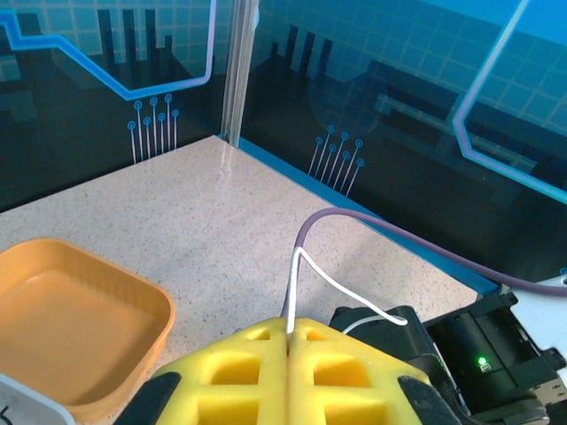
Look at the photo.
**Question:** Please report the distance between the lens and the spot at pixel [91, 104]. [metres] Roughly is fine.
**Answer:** 0.60 m from the camera.

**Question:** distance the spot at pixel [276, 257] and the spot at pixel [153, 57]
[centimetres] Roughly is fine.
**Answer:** roughly 45 cm

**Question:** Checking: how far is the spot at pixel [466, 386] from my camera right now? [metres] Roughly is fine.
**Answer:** It's about 0.25 m away.

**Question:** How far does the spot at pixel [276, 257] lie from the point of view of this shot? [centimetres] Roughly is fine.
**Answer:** 61 cm from the camera.

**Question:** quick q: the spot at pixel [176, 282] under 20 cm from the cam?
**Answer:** No.

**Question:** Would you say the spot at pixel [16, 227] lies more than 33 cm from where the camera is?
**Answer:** Yes.

